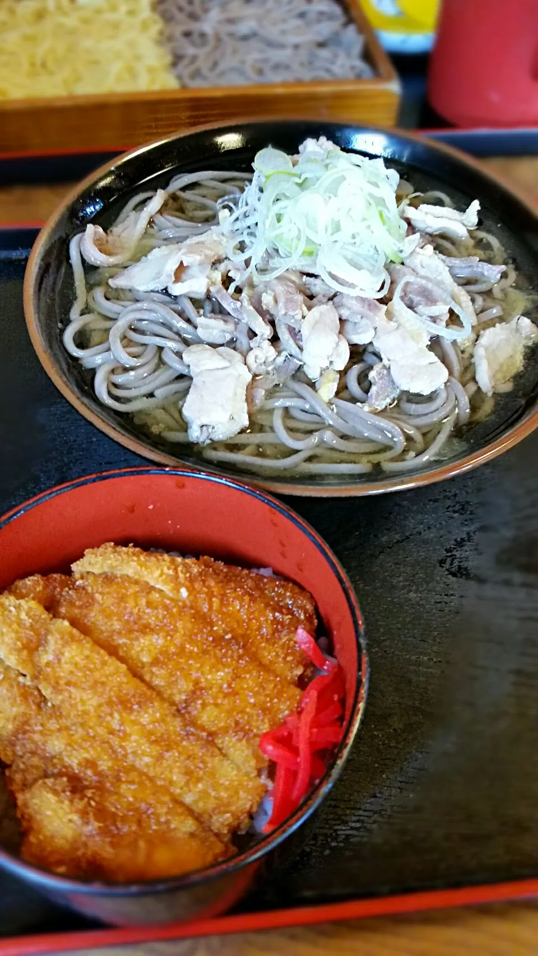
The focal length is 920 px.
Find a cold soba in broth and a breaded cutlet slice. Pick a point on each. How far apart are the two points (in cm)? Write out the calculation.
Cold soba in broth: pixel (297, 316), depth ≈ 36.0 cm
Breaded cutlet slice: pixel (181, 662), depth ≈ 28.7 cm
Gap in the image plane ≈ 12.6 cm
Depth gap = 36.0 − 28.7 = 7.3 cm
Straight-line distance = √(gap in the image plane² + depth gap²) = √(12.6² + 7.3²) = 14.6 cm
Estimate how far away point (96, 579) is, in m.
0.299
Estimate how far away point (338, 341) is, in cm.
36.2
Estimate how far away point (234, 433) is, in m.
0.352
